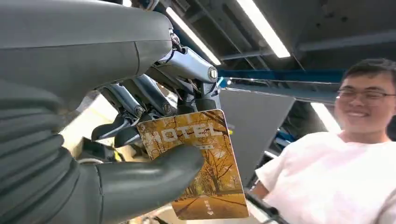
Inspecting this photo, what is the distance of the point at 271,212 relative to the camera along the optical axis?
0.434 m

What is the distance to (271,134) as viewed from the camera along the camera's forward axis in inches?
18.60
